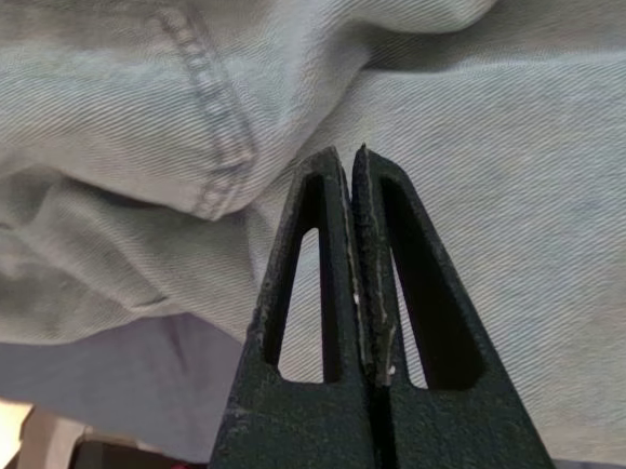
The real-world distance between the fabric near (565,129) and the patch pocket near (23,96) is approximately 0.166 m.
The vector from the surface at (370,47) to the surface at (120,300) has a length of 0.138 m.
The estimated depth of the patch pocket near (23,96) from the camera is 0.213 m.
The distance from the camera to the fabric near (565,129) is 0.204 m.
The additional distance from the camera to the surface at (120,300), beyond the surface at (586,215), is 0.071 m.
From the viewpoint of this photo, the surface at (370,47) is 0.226 m away.
